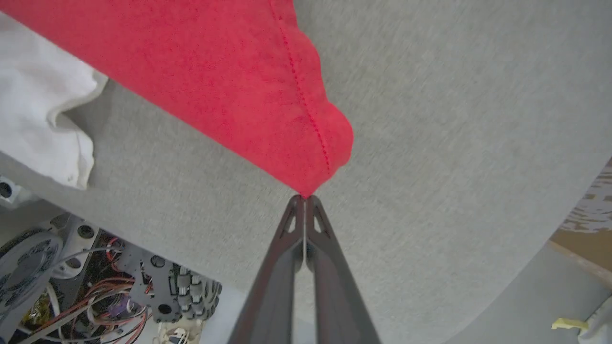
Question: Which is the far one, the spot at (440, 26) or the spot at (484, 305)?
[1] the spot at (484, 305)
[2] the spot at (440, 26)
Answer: [1]

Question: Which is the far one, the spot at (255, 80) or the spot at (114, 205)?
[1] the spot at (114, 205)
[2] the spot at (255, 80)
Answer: [1]

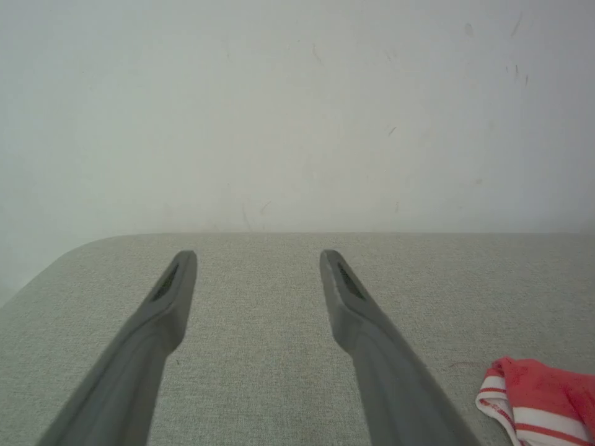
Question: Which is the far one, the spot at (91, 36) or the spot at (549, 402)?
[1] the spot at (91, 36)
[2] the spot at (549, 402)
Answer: [1]

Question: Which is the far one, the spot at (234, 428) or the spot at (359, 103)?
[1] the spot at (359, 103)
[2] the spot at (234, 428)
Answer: [1]

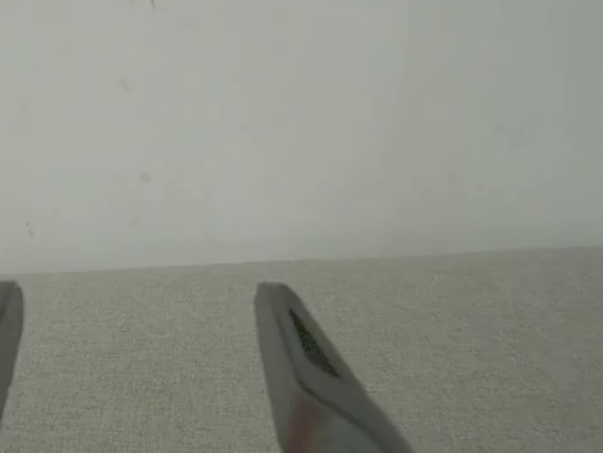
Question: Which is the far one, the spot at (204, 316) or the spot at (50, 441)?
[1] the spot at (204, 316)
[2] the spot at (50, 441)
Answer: [1]

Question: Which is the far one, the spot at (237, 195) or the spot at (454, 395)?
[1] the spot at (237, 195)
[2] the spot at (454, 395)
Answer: [1]

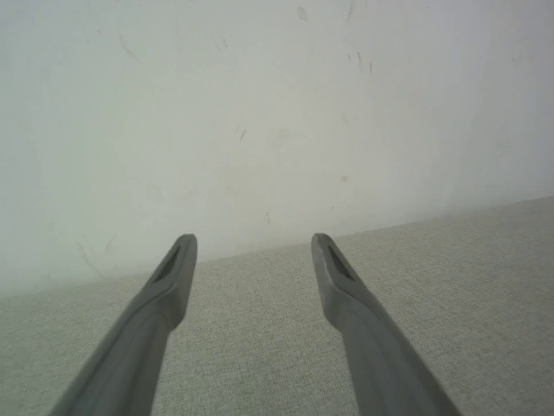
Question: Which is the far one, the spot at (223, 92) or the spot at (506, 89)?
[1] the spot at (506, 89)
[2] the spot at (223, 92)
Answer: [1]

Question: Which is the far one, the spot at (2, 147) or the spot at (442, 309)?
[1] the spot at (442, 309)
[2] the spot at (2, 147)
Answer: [2]

